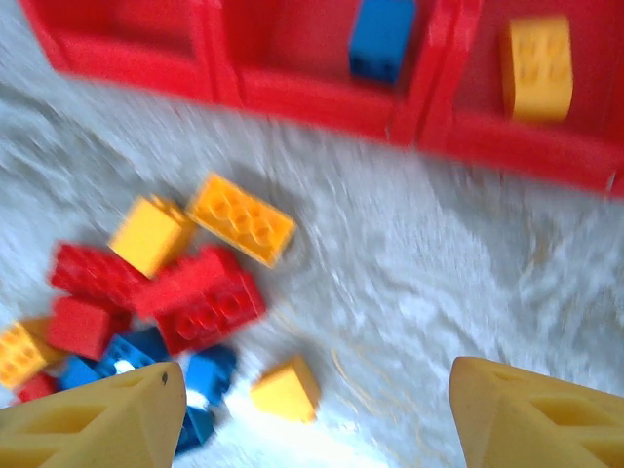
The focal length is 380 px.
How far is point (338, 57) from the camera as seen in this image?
255 mm

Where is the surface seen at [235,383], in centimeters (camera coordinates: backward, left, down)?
(-25.7, 5.3, 10.1)

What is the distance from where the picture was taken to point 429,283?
24.4cm

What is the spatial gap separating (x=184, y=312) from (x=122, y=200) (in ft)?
0.32

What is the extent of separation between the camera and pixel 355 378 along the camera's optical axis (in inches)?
9.72

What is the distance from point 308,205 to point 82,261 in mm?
156

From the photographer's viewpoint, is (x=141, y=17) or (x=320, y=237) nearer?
(x=320, y=237)

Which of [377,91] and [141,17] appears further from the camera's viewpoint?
[141,17]

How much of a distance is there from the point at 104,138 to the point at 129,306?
0.12 m

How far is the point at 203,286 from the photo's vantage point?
0.23m

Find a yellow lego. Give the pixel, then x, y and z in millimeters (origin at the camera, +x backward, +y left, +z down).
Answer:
[538,66], at (-220, -132, -98)

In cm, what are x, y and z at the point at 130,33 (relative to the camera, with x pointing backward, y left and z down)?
(-27.5, 13.4, -14.7)

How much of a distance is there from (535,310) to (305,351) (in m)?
0.15

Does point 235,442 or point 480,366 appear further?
point 235,442

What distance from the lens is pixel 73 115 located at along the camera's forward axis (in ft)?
0.92

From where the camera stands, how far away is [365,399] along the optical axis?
0.806ft

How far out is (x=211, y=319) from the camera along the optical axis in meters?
0.24

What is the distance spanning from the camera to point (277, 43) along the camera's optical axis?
0.26m
